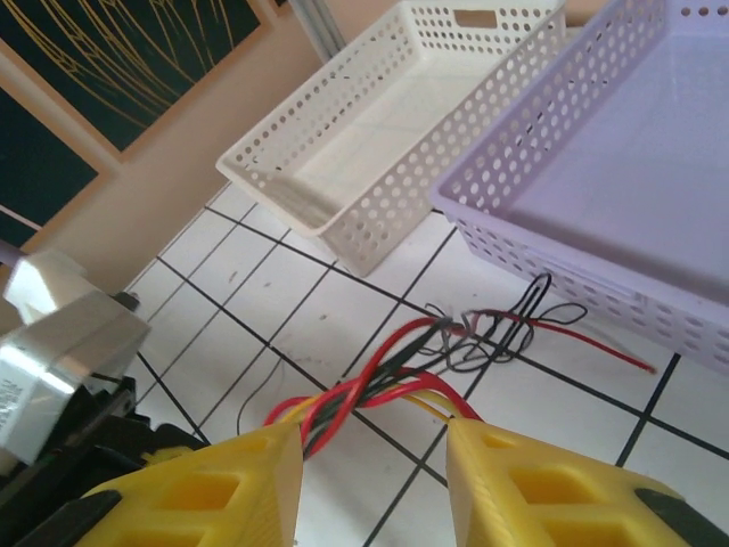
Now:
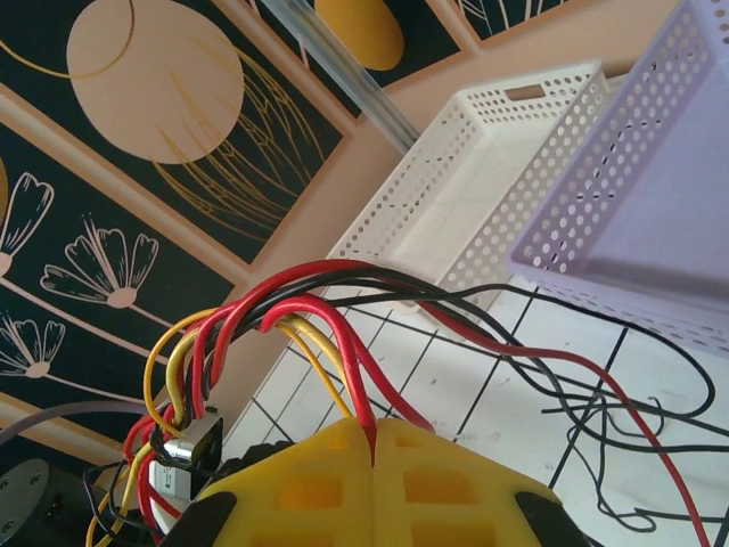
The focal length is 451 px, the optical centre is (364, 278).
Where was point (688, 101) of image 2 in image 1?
[634, 68]
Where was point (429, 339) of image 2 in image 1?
[326, 270]
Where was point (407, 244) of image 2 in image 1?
[315, 163]
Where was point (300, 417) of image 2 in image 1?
[161, 338]
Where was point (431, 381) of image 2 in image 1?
[320, 316]
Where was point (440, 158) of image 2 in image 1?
[367, 75]
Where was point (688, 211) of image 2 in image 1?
[617, 178]
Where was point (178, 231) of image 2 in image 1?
[22, 86]
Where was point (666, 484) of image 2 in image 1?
hidden
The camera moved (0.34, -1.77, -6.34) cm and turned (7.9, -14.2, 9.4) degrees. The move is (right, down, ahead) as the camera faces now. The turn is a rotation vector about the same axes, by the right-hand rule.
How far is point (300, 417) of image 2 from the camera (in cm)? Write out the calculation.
Same point in image 1: (161, 338)
Lens distortion: small
Corrected for the turn = (161, 338) rotated by (-7.9, 14.2, -9.4) degrees = (296, 419)
Shift in x = 296 - 300 = -4 px, too small to triangulate
Depth by eye ~ 61.0 cm
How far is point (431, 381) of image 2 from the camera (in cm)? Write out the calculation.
Same point in image 1: (320, 316)
Lens distortion: small
Corrected for the turn = (320, 316) rotated by (-7.9, 14.2, -9.4) degrees = (445, 378)
Shift in x = 445 - 431 = 14 px
Pixels from centre = 445 - 364 = 81 px
Depth = (focal length * move right - pixels from centre * move ahead) / shift = (451 * 0.34 - 81 * (-6.34)) / 14 = (153.34 - (-513.54)) / 14 = 666.88 / 14 = 47.6 cm
